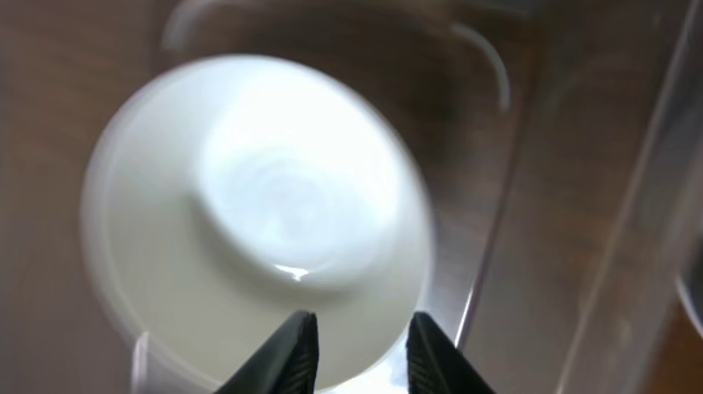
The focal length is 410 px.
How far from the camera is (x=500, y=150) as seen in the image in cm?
16.4

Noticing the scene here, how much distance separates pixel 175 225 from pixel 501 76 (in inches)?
5.98

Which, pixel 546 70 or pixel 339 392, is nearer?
pixel 546 70

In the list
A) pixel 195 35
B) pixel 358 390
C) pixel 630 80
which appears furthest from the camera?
pixel 358 390

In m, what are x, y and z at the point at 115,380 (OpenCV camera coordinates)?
(-0.132, 0.103, 0.230)

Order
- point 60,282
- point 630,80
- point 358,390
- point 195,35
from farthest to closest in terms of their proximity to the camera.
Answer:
point 60,282 → point 358,390 → point 195,35 → point 630,80

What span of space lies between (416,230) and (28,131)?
0.197 meters

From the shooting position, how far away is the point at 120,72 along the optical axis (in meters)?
0.188

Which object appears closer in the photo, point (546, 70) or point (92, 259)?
point (546, 70)

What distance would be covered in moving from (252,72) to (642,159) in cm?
16.1

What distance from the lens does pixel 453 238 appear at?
6.90 inches

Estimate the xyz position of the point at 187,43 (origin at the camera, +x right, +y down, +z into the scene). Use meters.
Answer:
(-0.071, -0.067, 0.178)

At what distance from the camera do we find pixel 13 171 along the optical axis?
212 mm

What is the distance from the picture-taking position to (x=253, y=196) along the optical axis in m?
0.186

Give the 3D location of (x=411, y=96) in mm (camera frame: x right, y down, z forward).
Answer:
(24, -41, 166)

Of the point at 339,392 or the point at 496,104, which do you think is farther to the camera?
the point at 339,392

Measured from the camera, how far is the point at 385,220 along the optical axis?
0.177m

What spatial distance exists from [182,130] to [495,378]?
17.9 cm

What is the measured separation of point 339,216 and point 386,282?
0.036 m

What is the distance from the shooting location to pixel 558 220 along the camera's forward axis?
0.548ft

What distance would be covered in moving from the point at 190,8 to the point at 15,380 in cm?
24.0

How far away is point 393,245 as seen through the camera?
179 millimetres

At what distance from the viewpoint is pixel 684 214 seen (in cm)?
15.7
